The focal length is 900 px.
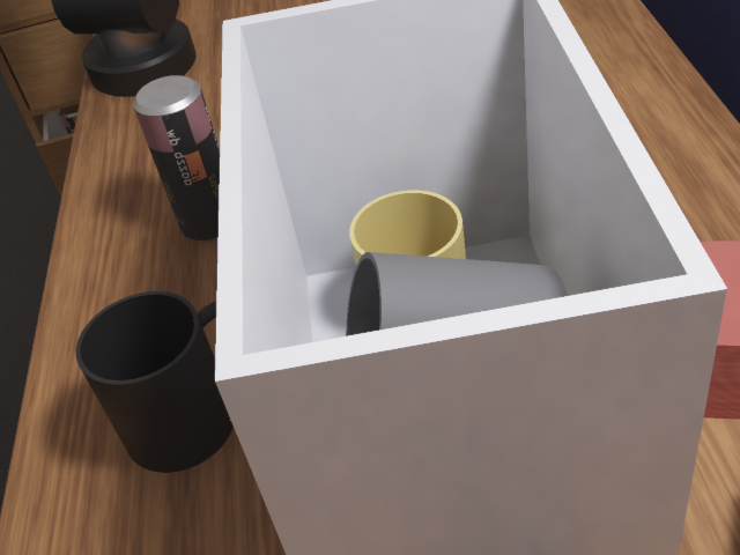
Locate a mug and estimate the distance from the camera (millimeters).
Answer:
[163, 401], 545 millimeters

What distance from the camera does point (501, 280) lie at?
0.463 meters

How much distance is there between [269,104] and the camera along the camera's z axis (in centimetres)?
59.8

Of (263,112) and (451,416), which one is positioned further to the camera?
(263,112)

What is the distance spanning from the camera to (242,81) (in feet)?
1.692

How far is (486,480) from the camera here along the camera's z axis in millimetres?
413

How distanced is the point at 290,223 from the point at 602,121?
0.917ft

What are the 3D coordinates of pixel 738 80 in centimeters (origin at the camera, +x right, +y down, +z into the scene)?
(41.1, -22.0, 99.9)

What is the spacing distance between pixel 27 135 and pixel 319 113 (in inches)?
71.43

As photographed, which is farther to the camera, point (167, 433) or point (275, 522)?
point (167, 433)

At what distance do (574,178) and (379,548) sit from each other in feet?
0.765

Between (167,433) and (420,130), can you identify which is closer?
(167,433)

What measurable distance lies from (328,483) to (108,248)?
441 mm

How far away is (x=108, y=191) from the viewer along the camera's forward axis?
0.834 m

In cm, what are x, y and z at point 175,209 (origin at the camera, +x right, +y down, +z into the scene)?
(-16.1, -5.6, 74.1)

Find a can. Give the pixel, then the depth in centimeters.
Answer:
(183, 152), 69.2 centimeters

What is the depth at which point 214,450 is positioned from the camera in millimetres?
595

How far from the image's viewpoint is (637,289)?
13.76 inches

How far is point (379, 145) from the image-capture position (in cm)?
62.9
